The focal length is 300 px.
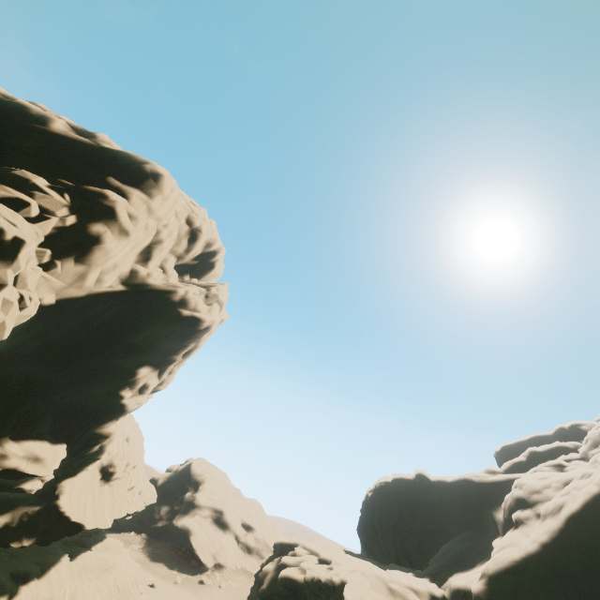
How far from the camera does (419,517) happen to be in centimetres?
4281

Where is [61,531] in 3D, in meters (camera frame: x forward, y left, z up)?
(30.03, 23.88, -23.13)

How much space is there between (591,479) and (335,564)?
81.1ft

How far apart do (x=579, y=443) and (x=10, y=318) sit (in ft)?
208

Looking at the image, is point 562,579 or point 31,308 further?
point 562,579

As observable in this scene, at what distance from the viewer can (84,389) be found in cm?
3017

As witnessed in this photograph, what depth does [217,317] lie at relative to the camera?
3619cm

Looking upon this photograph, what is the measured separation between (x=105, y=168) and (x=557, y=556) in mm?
46963

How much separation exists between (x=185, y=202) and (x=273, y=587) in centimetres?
4203

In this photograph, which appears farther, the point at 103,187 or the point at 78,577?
the point at 78,577

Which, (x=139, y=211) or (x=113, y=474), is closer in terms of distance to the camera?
(x=139, y=211)

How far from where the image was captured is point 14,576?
28609mm

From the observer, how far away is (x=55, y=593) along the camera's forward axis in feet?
97.0

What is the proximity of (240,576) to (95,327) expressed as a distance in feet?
254

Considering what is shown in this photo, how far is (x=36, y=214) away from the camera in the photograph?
1852cm

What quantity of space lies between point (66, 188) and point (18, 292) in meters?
7.68

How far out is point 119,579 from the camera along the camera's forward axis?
123 feet

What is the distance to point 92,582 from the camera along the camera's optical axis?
34875 mm

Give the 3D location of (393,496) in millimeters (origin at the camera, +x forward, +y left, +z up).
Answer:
(47125, -14653, -30852)

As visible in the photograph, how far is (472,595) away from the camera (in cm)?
2436

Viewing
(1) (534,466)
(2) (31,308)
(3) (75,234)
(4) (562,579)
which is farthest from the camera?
(1) (534,466)

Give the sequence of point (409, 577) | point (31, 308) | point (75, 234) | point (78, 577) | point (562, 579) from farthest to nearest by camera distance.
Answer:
point (78, 577)
point (409, 577)
point (562, 579)
point (75, 234)
point (31, 308)

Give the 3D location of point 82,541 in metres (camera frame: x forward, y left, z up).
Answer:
(47.59, 34.43, -38.30)
